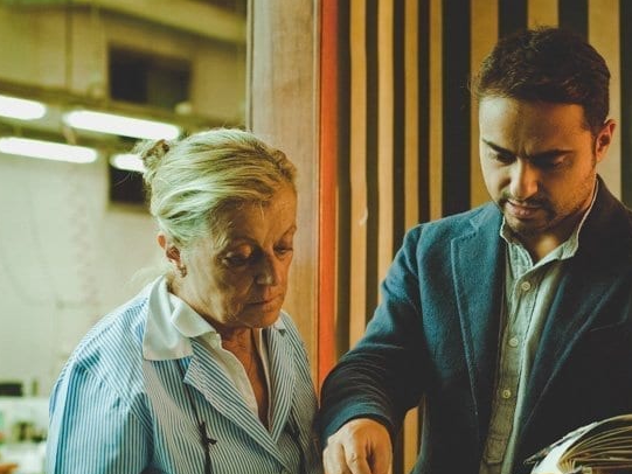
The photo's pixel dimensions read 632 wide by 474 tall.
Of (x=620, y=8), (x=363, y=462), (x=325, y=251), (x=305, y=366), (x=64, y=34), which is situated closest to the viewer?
(x=363, y=462)

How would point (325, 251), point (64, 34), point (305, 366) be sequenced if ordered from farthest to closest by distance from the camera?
1. point (64, 34)
2. point (325, 251)
3. point (305, 366)

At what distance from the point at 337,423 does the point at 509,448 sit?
0.86ft

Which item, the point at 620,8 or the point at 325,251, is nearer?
the point at 620,8

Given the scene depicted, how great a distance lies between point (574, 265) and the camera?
4.92 feet

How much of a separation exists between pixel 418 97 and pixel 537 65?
926mm

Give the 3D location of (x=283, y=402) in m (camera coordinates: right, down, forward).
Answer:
(-0.05, 0.25, 1.49)

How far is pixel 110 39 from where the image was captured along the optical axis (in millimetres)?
8677

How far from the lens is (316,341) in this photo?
2407 mm

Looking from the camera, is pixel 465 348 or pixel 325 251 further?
pixel 325 251

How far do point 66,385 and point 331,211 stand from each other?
1.19 metres

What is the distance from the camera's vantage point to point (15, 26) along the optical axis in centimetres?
842

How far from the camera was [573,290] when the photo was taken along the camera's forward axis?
4.86ft

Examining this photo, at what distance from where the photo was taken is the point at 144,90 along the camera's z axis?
29.8 ft

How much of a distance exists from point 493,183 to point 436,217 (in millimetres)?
820

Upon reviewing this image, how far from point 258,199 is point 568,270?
49cm

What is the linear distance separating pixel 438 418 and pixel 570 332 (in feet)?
0.84

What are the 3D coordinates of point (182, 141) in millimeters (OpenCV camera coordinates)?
(-197, -142, 1512)

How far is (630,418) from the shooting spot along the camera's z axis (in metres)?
1.18

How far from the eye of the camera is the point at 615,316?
145 centimetres

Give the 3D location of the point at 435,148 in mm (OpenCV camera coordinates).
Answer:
(283, -209, 2340)

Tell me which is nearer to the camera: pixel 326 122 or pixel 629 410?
pixel 629 410

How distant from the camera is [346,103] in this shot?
2.47 meters
